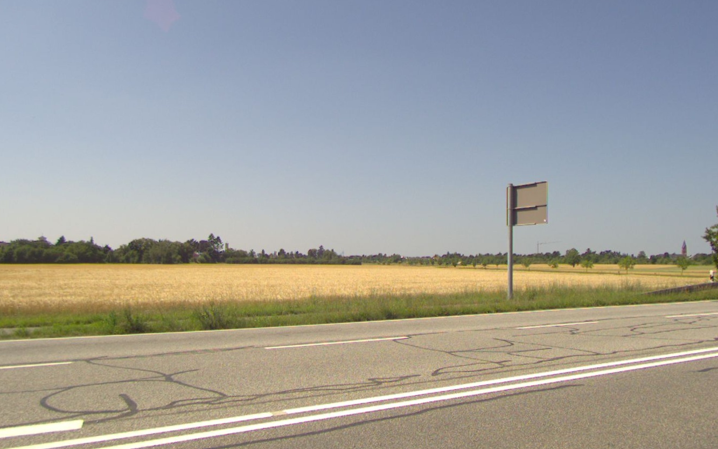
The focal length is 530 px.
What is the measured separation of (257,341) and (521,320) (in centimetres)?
687

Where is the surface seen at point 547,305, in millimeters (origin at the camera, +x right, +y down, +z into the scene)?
(6253, 2602, 17979)

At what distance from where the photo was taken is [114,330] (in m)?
11.5

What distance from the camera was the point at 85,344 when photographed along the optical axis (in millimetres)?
8872

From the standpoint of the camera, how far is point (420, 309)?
1557 centimetres

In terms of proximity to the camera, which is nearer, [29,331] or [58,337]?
[58,337]

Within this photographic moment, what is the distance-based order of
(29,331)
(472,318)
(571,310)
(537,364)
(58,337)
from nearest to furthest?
(537,364)
(58,337)
(29,331)
(472,318)
(571,310)

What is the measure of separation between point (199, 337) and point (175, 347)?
57.0 inches

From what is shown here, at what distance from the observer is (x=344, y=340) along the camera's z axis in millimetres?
9537

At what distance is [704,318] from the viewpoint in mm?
13352

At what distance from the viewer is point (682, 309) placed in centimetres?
1641

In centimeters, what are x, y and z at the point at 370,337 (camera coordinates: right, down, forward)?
(21, 205, 997)

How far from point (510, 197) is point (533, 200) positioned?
131 centimetres

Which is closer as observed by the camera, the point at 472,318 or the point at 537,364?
the point at 537,364

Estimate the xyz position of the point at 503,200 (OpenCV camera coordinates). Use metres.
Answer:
(6.78, -1.05, 25.56)

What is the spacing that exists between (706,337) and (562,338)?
8.84ft

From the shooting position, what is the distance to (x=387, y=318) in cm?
1363

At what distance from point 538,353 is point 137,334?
24.3ft

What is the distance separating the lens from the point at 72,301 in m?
21.6

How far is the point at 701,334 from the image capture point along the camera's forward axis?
33.7 feet

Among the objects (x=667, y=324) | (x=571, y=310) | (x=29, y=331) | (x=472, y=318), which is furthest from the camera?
(x=571, y=310)

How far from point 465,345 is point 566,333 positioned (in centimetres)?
274

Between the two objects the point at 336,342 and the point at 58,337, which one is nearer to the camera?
the point at 336,342
